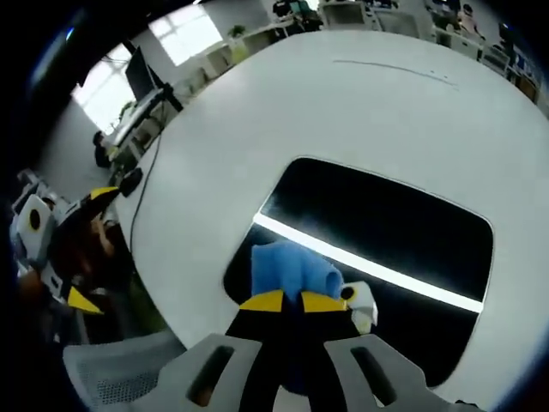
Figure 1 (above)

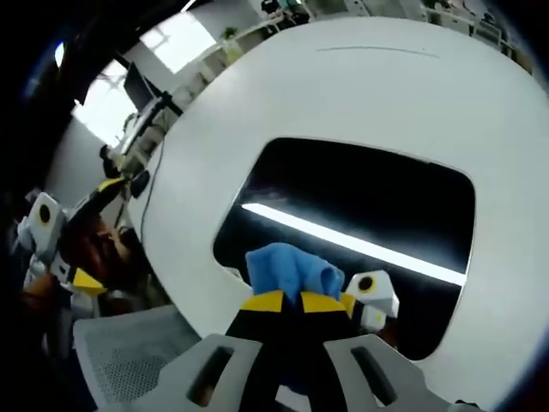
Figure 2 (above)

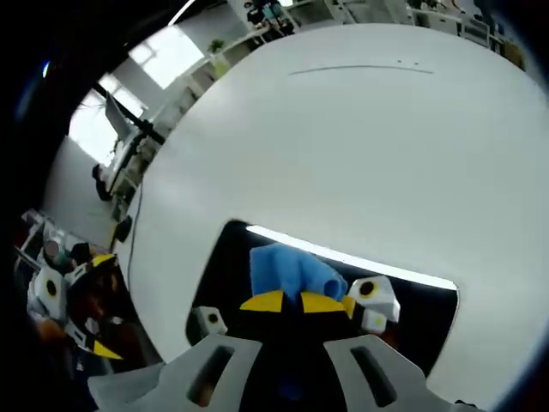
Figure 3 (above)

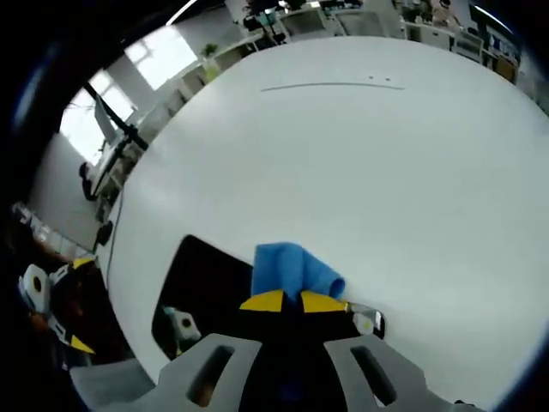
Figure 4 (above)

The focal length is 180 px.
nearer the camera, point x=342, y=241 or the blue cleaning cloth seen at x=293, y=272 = The blue cleaning cloth seen at x=293, y=272
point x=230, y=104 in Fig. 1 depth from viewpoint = 33.7 centimeters
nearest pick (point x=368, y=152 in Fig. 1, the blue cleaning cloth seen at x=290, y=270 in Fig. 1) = The blue cleaning cloth seen at x=290, y=270 in Fig. 1
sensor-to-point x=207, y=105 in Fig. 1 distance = 39.5 centimeters
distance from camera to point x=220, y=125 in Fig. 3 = 32.6 centimeters
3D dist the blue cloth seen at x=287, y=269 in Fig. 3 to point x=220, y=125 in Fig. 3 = 33.0 centimeters
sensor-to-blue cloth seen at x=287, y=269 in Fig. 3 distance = 11.4 centimeters
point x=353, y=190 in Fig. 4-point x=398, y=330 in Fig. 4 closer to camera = Point x=398, y=330 in Fig. 4
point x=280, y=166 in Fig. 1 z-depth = 19.9 centimeters
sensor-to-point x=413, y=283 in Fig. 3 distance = 9.5 centimeters
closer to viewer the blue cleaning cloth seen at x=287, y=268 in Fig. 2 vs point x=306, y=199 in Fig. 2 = The blue cleaning cloth seen at x=287, y=268 in Fig. 2
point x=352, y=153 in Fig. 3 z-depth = 16.6 centimeters
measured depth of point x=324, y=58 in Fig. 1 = 33.4 centimeters
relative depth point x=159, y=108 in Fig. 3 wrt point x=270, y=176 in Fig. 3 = 281.2 centimeters
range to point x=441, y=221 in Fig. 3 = 10.4 centimeters
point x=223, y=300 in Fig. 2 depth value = 15.7 centimeters
